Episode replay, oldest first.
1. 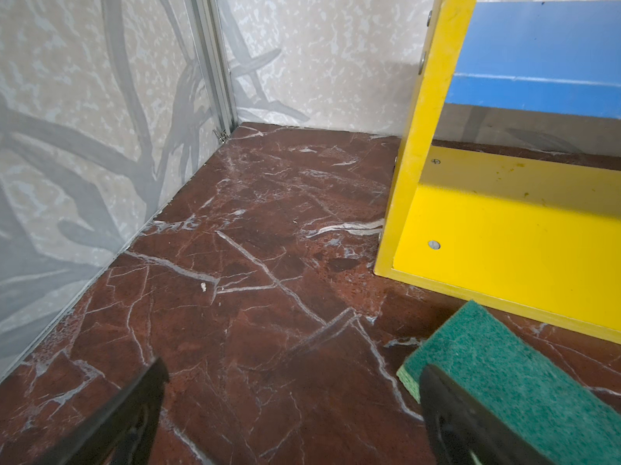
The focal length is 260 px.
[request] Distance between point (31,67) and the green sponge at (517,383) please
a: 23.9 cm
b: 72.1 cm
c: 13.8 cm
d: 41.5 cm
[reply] d
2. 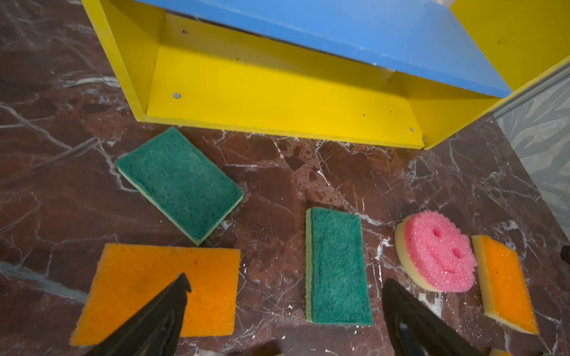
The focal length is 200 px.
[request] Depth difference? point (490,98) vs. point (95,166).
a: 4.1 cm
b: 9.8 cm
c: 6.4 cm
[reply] b
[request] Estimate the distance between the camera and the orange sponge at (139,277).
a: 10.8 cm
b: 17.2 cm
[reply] b
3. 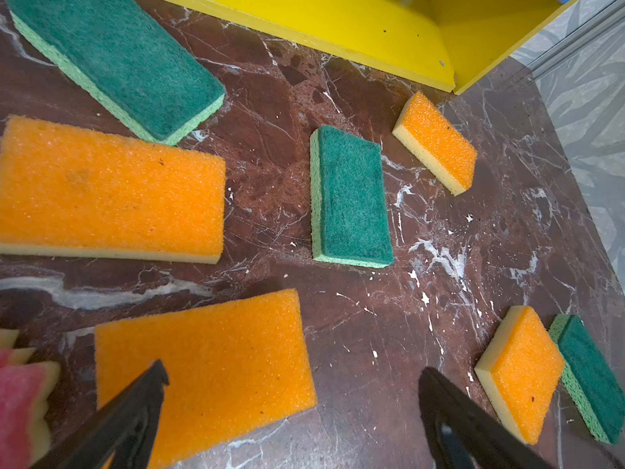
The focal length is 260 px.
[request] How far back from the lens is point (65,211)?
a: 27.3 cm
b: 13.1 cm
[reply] b
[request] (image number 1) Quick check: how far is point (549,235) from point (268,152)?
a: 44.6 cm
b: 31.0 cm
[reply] b
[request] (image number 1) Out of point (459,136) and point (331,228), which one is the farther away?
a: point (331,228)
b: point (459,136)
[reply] b
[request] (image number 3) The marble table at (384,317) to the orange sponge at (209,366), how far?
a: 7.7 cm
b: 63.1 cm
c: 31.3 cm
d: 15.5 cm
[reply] d
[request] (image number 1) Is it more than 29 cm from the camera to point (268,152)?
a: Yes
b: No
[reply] a
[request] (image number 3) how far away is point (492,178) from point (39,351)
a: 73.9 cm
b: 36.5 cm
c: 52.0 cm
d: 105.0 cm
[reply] c
